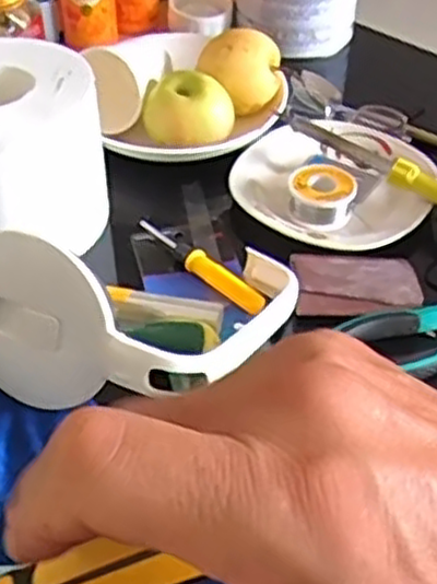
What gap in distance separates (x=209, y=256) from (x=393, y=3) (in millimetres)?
1364

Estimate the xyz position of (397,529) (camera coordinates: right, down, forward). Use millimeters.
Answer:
(35, 47, 157)

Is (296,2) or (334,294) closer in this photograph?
(334,294)

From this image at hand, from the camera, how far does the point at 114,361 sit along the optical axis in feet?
1.552

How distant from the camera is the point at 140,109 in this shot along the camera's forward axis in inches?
26.60

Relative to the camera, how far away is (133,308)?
557 millimetres

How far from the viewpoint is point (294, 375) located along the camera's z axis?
0.170 m

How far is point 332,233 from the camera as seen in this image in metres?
0.624

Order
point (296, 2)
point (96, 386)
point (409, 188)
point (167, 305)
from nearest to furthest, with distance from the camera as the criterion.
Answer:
1. point (96, 386)
2. point (167, 305)
3. point (409, 188)
4. point (296, 2)

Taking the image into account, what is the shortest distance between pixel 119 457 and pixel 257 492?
2.7cm

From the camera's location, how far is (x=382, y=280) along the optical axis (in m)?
0.583

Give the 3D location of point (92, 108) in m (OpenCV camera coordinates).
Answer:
(-0.091, -0.131, 0.584)

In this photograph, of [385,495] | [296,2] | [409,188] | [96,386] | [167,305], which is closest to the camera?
[385,495]

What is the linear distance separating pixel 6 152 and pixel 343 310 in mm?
256

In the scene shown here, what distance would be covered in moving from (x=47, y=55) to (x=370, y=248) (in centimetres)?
27.6

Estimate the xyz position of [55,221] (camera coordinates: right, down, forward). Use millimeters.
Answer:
(-121, -52, 592)

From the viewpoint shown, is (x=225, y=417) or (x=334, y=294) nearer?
(x=225, y=417)

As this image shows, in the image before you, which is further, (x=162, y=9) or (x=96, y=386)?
(x=162, y=9)

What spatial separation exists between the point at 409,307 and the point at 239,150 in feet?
0.668

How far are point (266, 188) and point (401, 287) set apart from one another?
0.145 m

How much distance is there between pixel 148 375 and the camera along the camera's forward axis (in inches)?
18.38

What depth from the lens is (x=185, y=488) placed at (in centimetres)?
14.9

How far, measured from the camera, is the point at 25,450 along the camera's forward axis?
1.611ft
